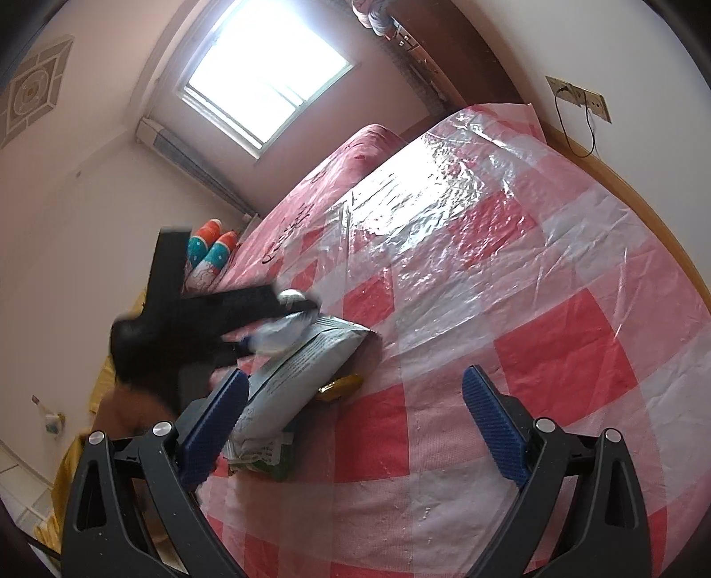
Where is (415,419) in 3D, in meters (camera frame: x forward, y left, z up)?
(0.132, -0.030, -0.067)

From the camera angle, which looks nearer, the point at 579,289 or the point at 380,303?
the point at 579,289

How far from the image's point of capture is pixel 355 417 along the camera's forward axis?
0.162 m

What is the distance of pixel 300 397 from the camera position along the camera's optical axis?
0.167m

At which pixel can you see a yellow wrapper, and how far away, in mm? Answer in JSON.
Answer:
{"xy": [340, 386], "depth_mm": 166}

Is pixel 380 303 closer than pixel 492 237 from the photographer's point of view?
No

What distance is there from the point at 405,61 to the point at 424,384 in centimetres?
248.9

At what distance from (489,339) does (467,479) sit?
2.77 inches

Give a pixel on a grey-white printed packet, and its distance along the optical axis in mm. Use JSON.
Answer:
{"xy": [302, 378], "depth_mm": 168}

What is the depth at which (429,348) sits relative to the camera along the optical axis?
153 mm

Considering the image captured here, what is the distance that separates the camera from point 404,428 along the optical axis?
0.133 m

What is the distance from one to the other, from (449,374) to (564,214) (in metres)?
0.118

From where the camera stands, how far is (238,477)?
0.209m

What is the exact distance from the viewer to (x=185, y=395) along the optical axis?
14.4 centimetres

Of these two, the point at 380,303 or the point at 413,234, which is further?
the point at 413,234

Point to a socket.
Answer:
(578, 96)

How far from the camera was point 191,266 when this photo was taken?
1879 millimetres

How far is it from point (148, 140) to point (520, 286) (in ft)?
12.089

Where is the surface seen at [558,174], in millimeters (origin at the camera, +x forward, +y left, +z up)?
(139, -140, 83)

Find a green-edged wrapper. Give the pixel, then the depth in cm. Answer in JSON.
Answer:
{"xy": [262, 463], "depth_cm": 16.7}

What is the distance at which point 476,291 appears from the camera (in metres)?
0.150
